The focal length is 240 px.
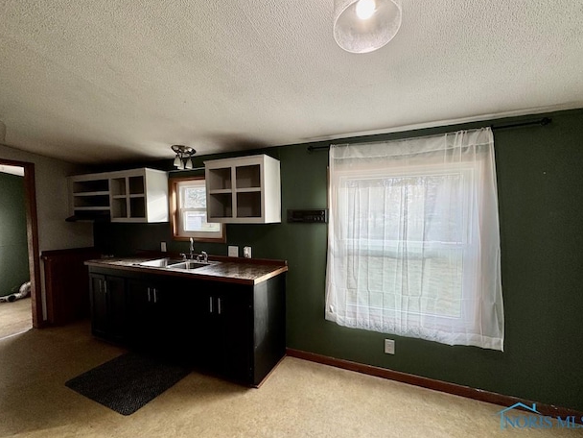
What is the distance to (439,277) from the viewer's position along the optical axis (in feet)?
6.55

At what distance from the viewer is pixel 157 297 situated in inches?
99.3

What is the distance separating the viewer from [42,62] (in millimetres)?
1372

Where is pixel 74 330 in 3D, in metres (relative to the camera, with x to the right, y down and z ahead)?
(-2.90, 1.49, 3.27)

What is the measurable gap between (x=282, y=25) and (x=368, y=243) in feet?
5.79

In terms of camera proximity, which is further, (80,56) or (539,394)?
(539,394)

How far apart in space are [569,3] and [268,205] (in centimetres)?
213

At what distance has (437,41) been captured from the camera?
1108mm

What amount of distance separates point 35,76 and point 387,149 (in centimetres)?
254

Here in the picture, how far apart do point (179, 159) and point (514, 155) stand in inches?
118

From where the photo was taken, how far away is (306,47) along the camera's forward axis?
1.17 metres

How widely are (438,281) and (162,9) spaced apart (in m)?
2.46

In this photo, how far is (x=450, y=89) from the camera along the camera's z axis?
4.94 ft

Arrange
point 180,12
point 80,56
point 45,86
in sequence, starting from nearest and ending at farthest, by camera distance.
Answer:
1. point 180,12
2. point 80,56
3. point 45,86

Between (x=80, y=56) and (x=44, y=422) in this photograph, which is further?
(x=44, y=422)

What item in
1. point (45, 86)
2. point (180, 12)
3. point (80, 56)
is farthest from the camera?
point (45, 86)

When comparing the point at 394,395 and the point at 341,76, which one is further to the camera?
the point at 394,395

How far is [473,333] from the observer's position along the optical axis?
6.25 feet

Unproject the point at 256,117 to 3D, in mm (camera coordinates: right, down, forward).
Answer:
(-287, -832, 1977)

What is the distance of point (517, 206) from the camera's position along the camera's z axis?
1.84 m

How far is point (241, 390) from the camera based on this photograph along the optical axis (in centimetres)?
211

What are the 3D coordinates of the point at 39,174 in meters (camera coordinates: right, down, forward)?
(-3.46, -0.62, 3.36)

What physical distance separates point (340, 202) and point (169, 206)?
237 centimetres
